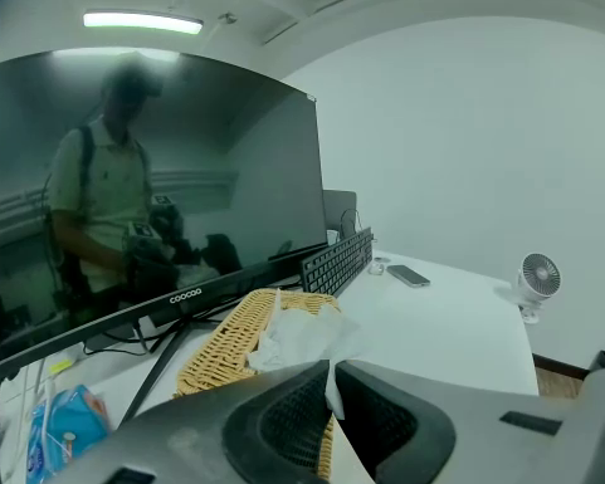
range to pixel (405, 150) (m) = 0.65
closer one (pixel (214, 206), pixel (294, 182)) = pixel (214, 206)
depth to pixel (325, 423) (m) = 0.08
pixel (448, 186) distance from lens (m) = 0.56
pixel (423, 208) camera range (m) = 0.64
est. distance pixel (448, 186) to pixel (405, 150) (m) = 0.22
